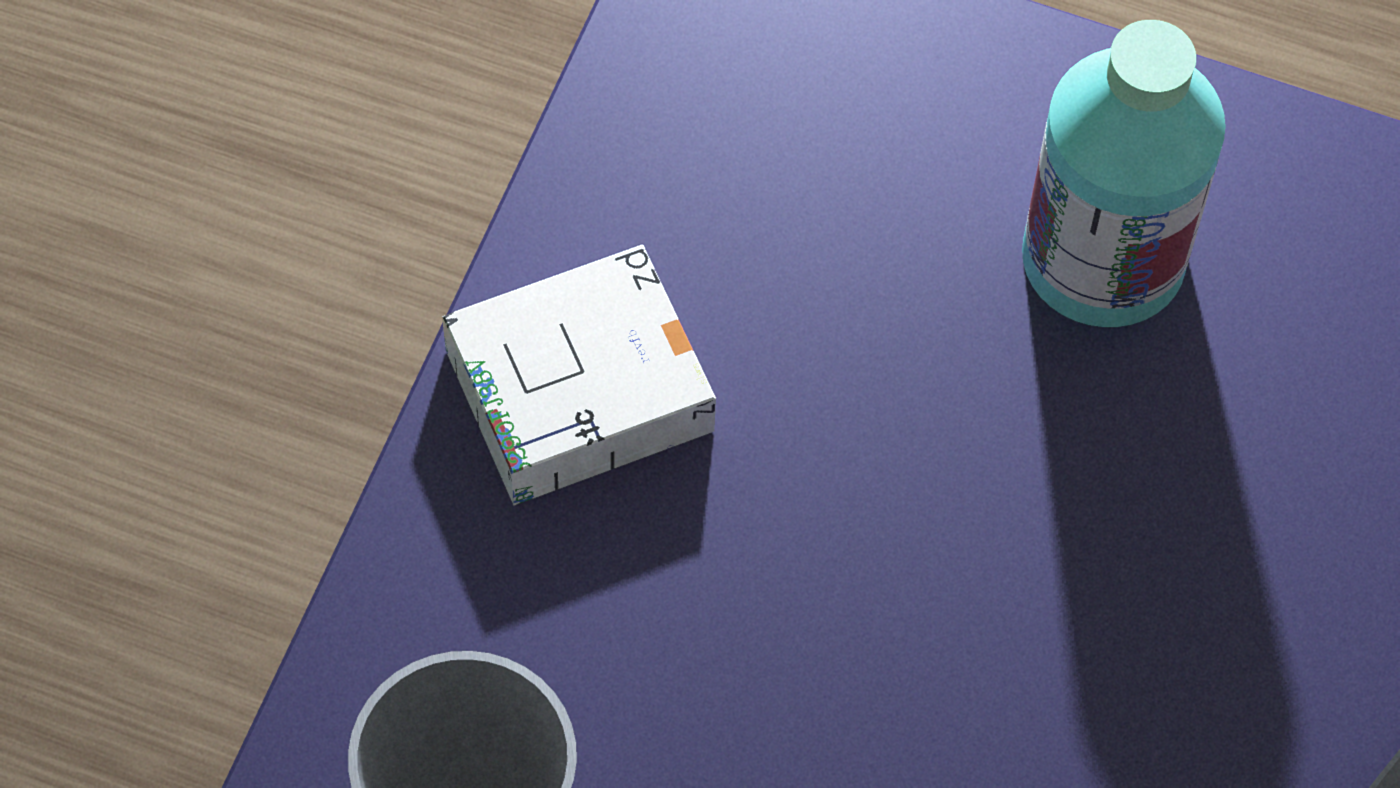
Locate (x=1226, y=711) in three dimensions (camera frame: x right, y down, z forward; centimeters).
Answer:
(19.1, 11.5, 125.6)

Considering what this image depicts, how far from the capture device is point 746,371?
1.316m

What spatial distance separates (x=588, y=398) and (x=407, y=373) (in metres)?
0.740

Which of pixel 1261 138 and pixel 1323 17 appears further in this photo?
pixel 1323 17

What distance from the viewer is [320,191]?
2.061m

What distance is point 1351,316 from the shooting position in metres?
1.331

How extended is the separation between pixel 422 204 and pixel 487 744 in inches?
35.13

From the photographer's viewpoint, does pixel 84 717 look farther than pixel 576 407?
Yes

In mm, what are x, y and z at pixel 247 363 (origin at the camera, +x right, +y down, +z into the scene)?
(-262, -18, 2007)

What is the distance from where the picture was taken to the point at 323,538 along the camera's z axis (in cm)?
195.7

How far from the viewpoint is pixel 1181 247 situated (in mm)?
1290

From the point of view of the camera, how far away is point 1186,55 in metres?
1.216

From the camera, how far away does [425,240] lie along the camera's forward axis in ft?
6.715

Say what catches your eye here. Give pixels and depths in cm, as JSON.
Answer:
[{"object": "bottle", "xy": [1123, 178], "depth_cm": 123.7}]

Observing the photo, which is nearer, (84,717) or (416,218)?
(84,717)

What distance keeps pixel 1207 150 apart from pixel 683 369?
0.682 feet

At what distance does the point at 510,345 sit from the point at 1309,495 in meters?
0.304

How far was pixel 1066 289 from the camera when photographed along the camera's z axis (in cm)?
131.2
